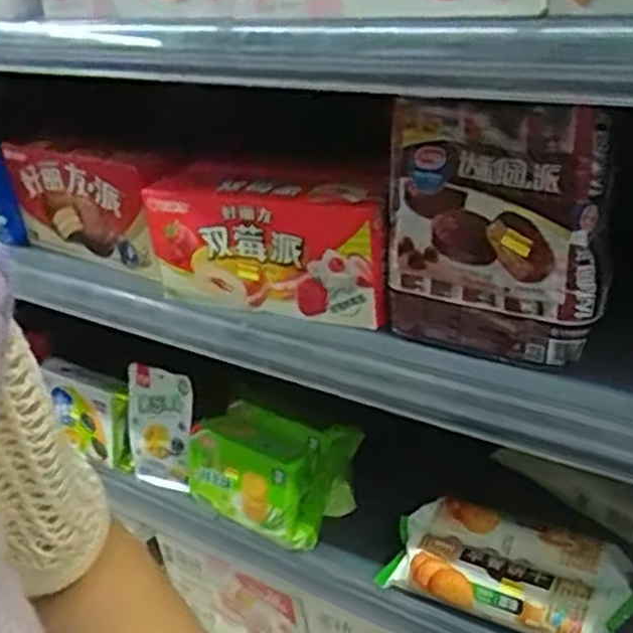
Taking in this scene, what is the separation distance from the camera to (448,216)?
543 mm

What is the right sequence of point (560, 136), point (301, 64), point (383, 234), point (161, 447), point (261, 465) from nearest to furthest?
1. point (560, 136)
2. point (301, 64)
3. point (383, 234)
4. point (261, 465)
5. point (161, 447)

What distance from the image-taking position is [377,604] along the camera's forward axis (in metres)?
0.719

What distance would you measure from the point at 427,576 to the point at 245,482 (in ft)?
0.738

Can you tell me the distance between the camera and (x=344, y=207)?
594 millimetres

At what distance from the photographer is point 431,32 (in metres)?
0.453

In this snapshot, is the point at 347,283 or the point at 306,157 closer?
the point at 347,283

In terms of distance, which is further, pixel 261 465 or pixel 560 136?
pixel 261 465

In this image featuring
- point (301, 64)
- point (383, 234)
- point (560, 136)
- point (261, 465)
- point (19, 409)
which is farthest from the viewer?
point (261, 465)

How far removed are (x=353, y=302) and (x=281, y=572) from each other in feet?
1.131

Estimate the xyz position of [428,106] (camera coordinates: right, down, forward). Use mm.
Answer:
(77, -142, 523)

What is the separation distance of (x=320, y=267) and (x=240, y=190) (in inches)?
3.78

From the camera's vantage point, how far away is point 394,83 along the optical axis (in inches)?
18.73

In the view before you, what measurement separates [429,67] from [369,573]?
0.497 m

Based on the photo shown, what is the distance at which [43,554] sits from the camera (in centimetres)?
33.0

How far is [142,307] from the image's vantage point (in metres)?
0.735

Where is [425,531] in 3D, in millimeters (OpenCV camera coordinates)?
(108, 215, 721)

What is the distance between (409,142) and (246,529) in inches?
18.41

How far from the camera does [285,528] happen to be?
77.7cm

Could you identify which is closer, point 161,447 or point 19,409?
point 19,409

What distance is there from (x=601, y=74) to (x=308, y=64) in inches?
7.82

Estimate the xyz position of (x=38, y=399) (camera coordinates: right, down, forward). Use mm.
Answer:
(-100, 31, 278)

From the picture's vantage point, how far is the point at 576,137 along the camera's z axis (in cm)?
47.3
